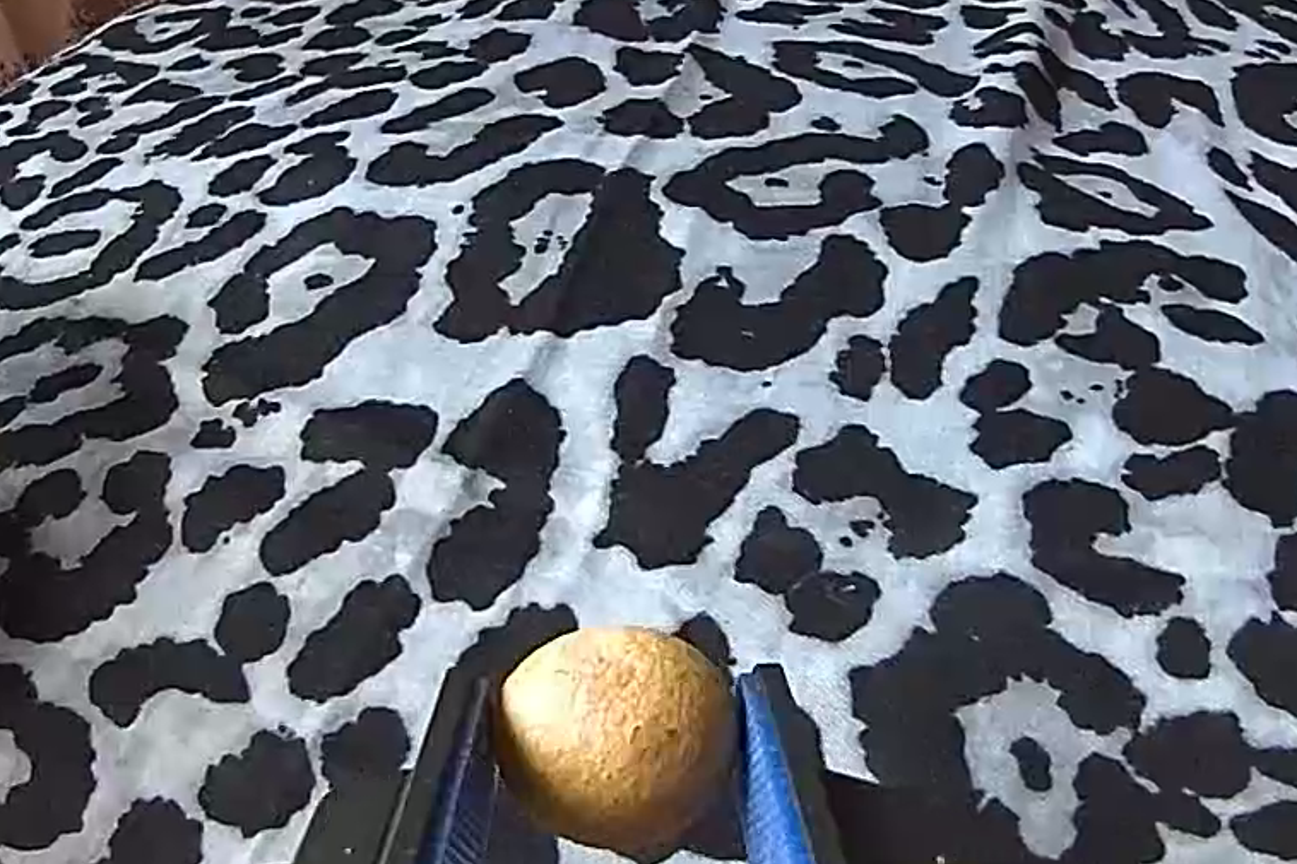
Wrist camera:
(1) How wide do my fingers need to spread to hold the brown round fruit seen at (618, 724) in millimeters? Roughly is fine. Format: JSON
Solution: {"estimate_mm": 26}
(2) Which lies at a shorter distance from the camera: the leopard-print bedspread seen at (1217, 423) or the brown round fruit seen at (618, 724)? Format: JSON
Solution: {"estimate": "brown round fruit"}
